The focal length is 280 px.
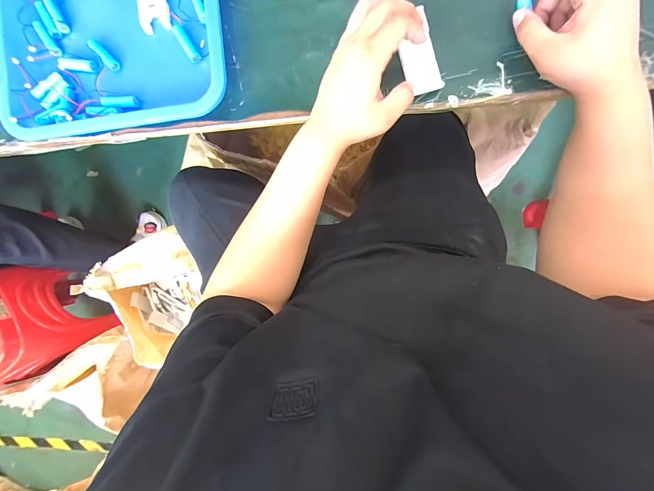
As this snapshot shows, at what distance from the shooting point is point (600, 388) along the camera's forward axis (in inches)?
7.45

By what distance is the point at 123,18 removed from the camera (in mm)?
395

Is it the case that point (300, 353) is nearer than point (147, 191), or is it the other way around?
point (300, 353)

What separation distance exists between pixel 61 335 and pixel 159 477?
95.7 centimetres

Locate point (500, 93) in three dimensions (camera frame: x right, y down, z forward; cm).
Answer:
(20.9, -18.3, 33.7)

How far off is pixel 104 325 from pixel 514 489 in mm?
1175

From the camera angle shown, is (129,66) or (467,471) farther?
(129,66)

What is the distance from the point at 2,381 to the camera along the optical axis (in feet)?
2.526

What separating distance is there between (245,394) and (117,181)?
1.366 m

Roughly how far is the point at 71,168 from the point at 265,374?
149.5 centimetres

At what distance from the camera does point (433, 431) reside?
18.3cm

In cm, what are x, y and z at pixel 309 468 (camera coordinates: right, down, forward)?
(-1.1, 13.4, 16.9)

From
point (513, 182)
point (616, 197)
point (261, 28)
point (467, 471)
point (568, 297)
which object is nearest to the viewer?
point (467, 471)

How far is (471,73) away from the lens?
34.0cm

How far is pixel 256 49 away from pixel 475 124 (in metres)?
0.503

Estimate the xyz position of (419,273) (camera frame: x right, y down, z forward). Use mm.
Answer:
(109, 33, 329)

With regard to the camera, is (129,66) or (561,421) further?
(129,66)

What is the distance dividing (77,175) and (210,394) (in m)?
1.455

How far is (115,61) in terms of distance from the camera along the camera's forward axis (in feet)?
1.282

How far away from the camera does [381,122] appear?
302 mm

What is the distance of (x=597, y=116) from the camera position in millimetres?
295

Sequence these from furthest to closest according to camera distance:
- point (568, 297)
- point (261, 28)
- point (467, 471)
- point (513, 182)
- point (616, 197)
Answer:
1. point (513, 182)
2. point (261, 28)
3. point (616, 197)
4. point (568, 297)
5. point (467, 471)

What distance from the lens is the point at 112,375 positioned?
0.781 meters
